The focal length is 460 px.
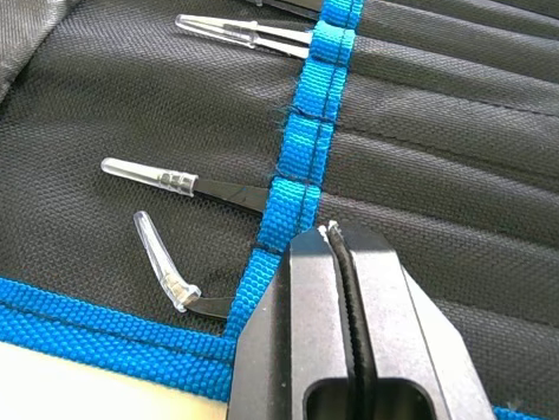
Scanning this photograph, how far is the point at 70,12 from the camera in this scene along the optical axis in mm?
142

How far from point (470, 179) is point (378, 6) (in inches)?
2.76

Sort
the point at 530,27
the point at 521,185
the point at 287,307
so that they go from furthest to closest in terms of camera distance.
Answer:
the point at 530,27
the point at 521,185
the point at 287,307

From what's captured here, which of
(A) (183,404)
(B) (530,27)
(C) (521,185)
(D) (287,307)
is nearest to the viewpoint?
(D) (287,307)

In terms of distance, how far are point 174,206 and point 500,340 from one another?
0.269 ft

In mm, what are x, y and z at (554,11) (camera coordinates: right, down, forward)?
(100, -72, 164)

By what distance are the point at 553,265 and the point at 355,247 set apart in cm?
6.6

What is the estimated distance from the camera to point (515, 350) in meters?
0.10

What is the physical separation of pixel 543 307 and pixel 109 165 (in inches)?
4.32

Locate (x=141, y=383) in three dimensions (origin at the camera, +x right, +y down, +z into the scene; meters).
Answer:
(-0.028, 0.035, 0.093)

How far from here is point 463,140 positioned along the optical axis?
0.407ft

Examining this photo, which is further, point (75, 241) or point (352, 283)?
point (75, 241)

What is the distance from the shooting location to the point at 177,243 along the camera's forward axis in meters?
0.11

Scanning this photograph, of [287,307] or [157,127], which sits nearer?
[287,307]

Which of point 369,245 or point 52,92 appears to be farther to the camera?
point 52,92

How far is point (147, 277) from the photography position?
0.343 ft

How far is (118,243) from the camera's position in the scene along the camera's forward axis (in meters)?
0.11

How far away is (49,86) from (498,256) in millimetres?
126

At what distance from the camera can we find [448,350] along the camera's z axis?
62mm

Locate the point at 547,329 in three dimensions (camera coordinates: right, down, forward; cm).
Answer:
(6.2, 2.8, 10.5)

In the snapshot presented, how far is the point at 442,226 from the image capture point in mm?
114

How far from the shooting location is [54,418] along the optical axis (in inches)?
3.54

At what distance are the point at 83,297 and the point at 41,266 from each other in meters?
0.01
